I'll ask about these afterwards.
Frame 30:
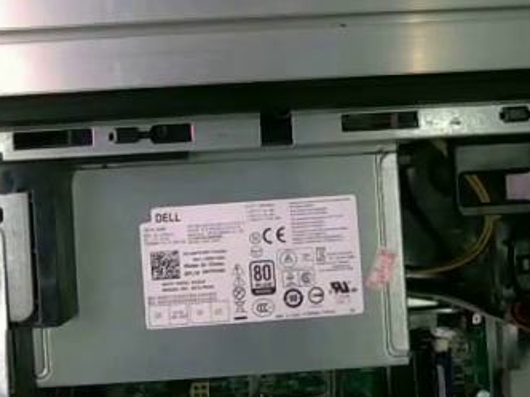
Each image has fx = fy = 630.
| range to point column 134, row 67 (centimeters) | 38.0 |
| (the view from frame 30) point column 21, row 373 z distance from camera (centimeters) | 21.2 |
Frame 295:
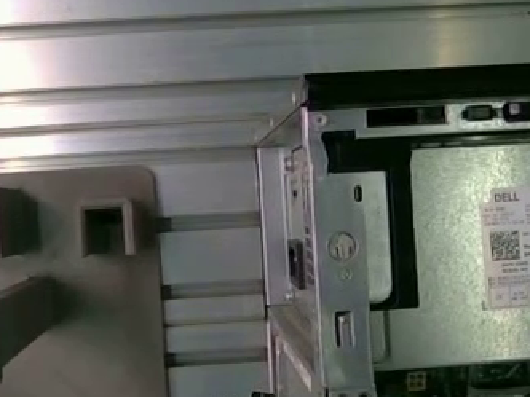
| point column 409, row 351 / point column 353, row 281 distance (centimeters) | 3.7 |
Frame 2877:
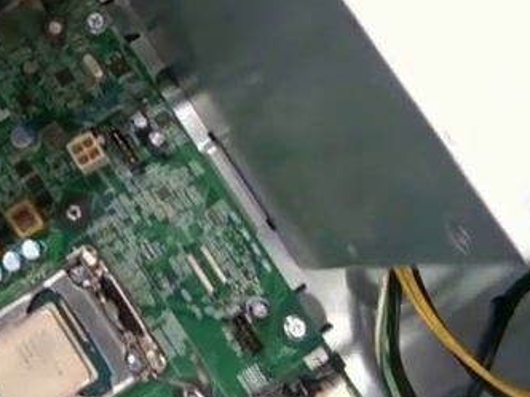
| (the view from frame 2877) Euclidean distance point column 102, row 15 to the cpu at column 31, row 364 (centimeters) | 12.8 |
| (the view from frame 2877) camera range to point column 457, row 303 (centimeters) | 24.8 |
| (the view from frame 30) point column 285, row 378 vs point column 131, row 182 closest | point column 131, row 182 |
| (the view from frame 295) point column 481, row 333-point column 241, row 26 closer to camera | point column 481, row 333 |
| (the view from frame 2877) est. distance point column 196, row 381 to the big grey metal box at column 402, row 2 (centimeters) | 16.2 |
